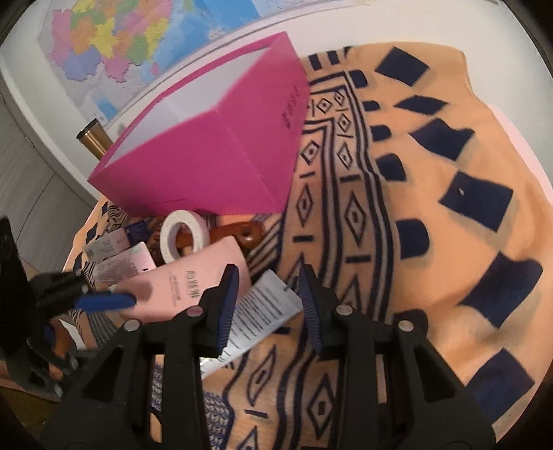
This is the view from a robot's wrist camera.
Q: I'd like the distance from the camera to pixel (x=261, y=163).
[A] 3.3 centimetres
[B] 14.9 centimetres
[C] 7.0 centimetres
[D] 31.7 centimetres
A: [B] 14.9 centimetres
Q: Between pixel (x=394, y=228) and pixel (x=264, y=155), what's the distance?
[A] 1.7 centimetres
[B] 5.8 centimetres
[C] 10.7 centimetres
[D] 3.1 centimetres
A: [C] 10.7 centimetres
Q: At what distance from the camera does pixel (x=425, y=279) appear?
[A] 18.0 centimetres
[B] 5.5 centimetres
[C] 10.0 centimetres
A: [C] 10.0 centimetres
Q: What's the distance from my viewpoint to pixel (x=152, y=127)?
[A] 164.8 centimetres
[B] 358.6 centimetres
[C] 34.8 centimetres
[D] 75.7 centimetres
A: [C] 34.8 centimetres
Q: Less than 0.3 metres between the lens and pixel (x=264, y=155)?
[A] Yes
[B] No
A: [A] Yes
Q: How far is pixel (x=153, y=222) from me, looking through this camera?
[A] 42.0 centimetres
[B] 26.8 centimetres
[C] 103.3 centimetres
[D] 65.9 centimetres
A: [B] 26.8 centimetres
